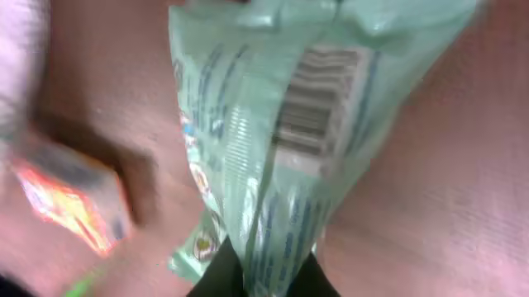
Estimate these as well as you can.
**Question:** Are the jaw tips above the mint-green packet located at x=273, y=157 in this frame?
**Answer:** No.

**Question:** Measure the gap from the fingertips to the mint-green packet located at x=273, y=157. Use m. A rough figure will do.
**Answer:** 0.04 meters.

